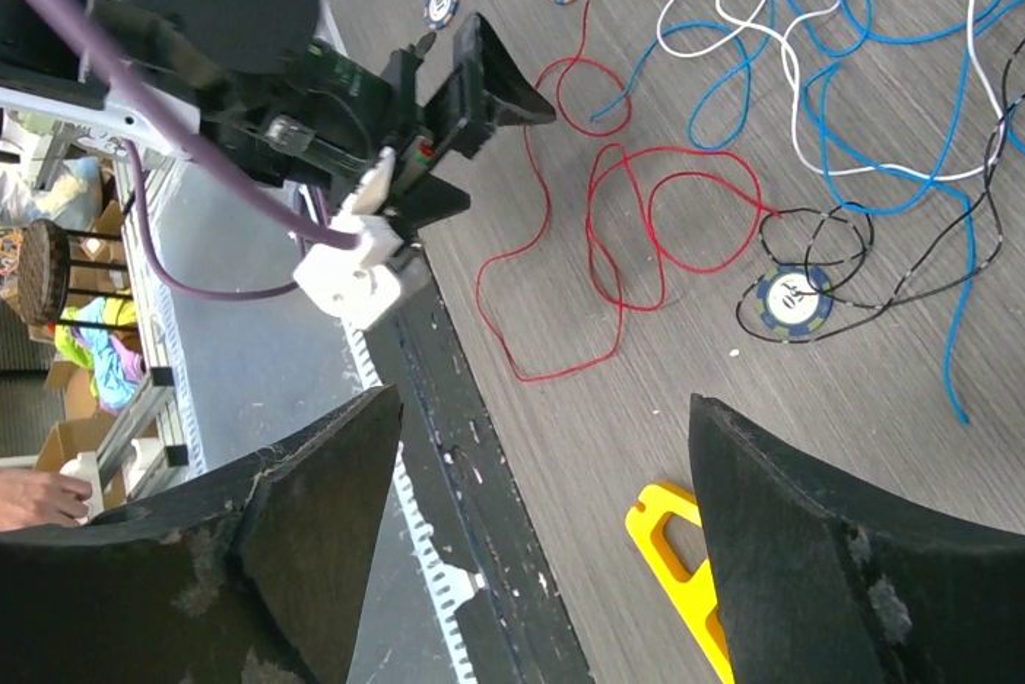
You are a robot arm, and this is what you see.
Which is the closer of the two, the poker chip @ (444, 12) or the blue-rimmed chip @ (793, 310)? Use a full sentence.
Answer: For the poker chip @ (444, 12) versus the blue-rimmed chip @ (793, 310), closer to the camera is the blue-rimmed chip.
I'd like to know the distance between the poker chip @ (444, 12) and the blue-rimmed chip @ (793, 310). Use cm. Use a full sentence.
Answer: In the real scene, the poker chip @ (444, 12) and the blue-rimmed chip @ (793, 310) are separated by 38.8 cm, point to point.
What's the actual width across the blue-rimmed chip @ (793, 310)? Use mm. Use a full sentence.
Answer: Edge to edge, the blue-rimmed chip @ (793, 310) spans 38 mm.
